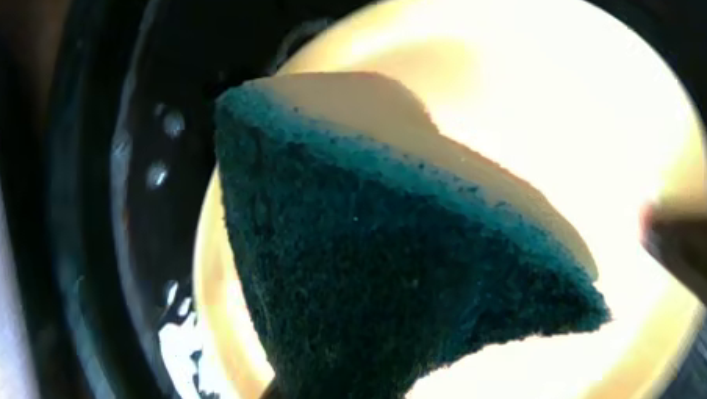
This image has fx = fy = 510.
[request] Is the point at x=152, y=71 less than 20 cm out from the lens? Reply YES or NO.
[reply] YES.
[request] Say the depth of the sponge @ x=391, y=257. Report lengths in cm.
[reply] Approx. 6.2 cm.
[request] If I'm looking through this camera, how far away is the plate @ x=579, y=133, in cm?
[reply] Approx. 18.7 cm.
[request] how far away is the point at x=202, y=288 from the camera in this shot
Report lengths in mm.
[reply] Approx. 171 mm.
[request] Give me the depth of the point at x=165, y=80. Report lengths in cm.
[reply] Approx. 15.5 cm.
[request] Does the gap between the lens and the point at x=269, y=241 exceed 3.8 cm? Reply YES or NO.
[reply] YES.
